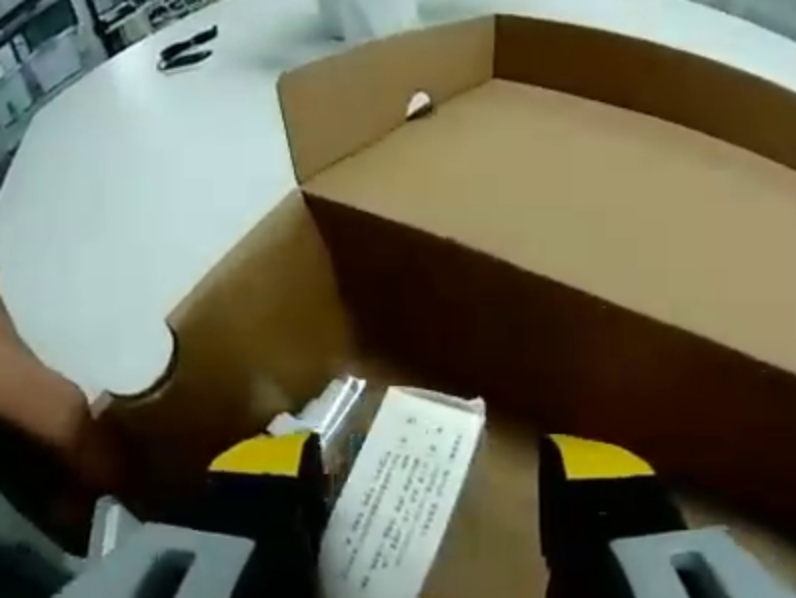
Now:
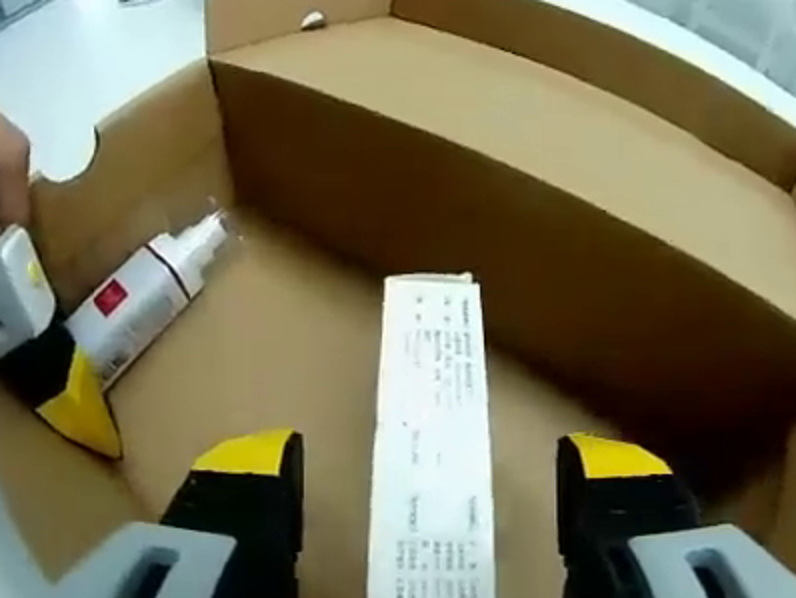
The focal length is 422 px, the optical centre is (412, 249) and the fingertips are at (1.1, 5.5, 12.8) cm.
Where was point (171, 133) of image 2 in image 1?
[267, 295]
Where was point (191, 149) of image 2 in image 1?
[297, 301]
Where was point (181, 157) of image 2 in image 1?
[286, 314]
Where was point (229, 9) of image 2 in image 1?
[314, 116]
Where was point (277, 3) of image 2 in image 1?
[372, 92]
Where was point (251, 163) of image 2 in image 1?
[372, 302]
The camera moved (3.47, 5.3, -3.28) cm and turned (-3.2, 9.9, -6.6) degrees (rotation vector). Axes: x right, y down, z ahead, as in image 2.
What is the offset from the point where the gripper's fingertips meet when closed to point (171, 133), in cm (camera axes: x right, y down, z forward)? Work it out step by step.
In image 1: (267, 295)
Lens distortion: too large to triangulate
Depth ≈ 15.8 cm
Right of the camera ≈ -10.6 cm
Down from the camera ≈ -5.1 cm
From the fingertips = (right, down, depth) - fingertips = (-10.6, -5.1, 15.8) - (1.1, 5.5, 12.8) = (-11.7, -10.6, 3.0) cm
Is that point where the fingertips would close? no
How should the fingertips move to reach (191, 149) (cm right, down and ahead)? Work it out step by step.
In image 1: (297, 301)
Lens distortion: too large to triangulate
Depth ≈ 17.1 cm
Right of the camera ≈ -10.2 cm
Down from the camera ≈ -4.6 cm
From the fingertips = (right, down, depth) - fingertips = (-10.2, -4.6, 17.1) - (1.1, 5.5, 12.8) = (-11.3, -10.1, 4.3) cm
Is that point where the fingertips would close? no
